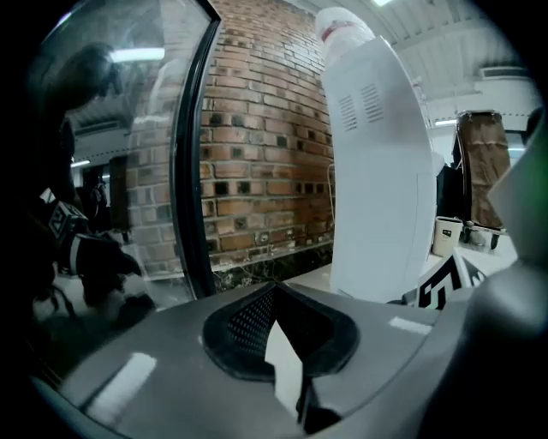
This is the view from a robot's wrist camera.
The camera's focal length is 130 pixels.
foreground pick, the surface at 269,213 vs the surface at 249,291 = the surface at 249,291
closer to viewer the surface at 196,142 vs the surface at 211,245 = the surface at 196,142
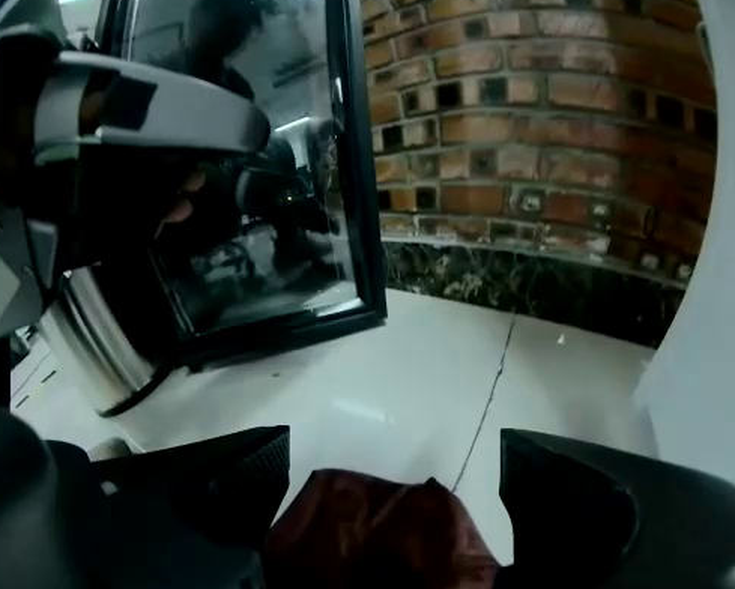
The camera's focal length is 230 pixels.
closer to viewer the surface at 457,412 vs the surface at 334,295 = the surface at 457,412
